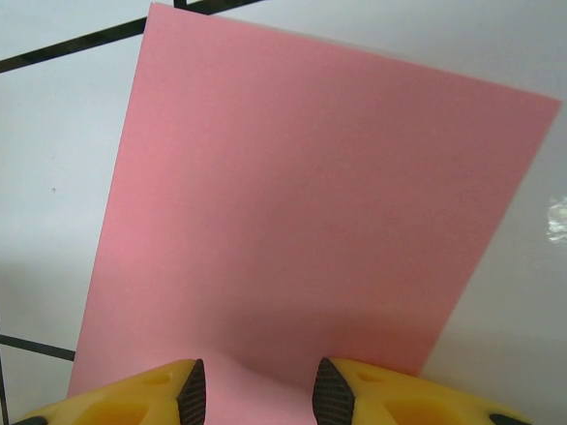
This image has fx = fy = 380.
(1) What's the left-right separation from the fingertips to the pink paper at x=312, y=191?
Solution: Right by 1.0 centimeters
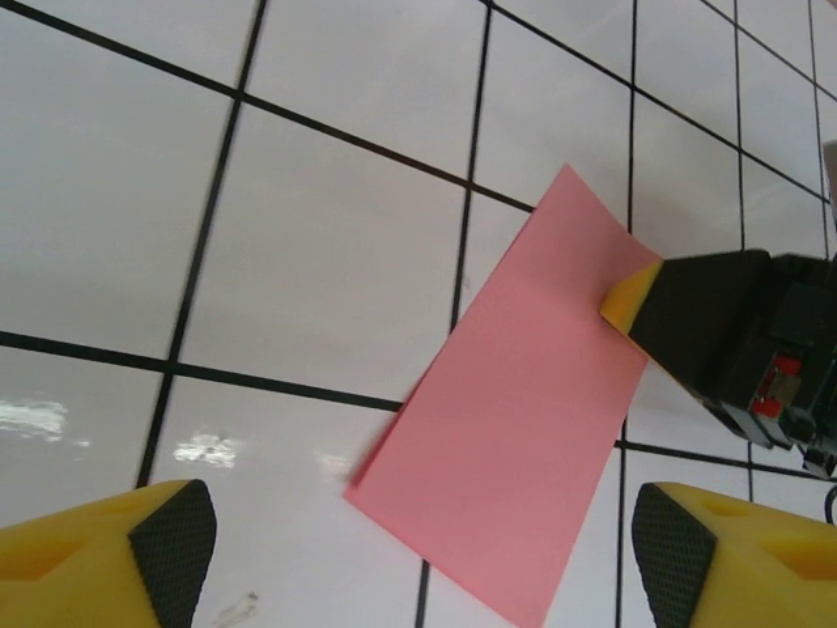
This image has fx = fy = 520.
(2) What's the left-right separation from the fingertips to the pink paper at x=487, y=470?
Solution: Right by 2.7 centimeters
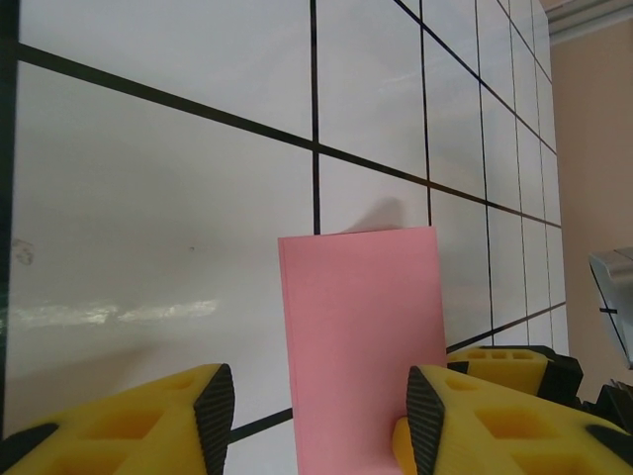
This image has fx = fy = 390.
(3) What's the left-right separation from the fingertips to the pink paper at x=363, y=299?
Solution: Right by 1.9 centimeters
